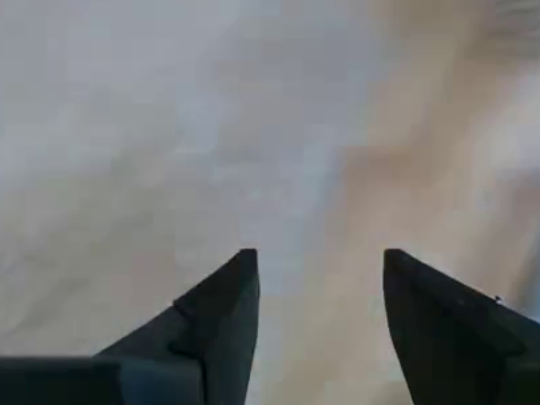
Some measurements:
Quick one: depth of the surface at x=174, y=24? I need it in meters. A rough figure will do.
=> 0.17 m
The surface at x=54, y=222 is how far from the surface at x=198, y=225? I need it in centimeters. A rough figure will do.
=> 5 cm
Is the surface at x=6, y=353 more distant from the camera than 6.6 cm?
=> Yes
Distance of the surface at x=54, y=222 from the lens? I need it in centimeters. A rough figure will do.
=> 15 cm
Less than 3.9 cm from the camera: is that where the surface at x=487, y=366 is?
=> No
